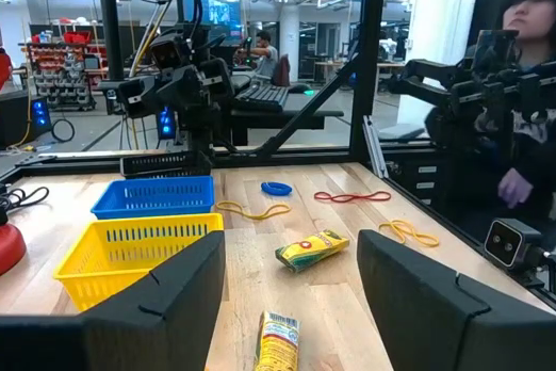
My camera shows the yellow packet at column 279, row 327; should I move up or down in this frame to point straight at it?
Down.
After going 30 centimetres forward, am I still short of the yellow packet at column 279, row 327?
No.
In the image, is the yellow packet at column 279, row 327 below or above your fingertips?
Below.
